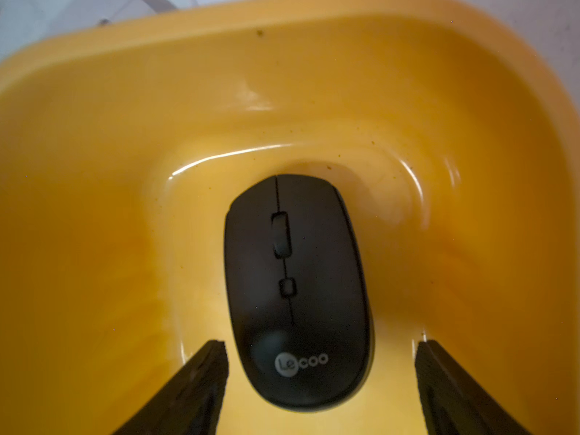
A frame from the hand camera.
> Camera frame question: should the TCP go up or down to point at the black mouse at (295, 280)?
Up.
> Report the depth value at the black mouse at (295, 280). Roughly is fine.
About 4 inches.
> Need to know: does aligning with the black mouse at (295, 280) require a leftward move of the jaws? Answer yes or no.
Yes.
